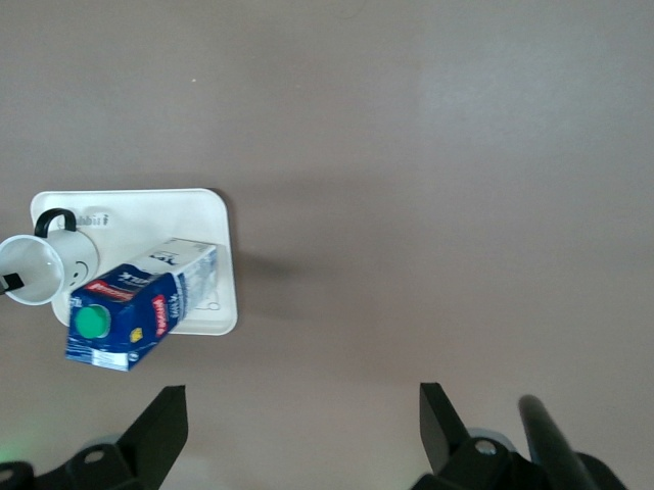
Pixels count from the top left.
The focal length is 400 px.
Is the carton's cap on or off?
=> The cap is on the carton.
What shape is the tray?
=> A rectangle with rounded corners
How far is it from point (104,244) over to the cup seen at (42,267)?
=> 3.4 inches
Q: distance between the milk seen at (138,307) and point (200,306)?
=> 7.9 inches
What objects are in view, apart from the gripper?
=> A mug, a carton and a tray
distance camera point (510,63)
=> 17.7 inches
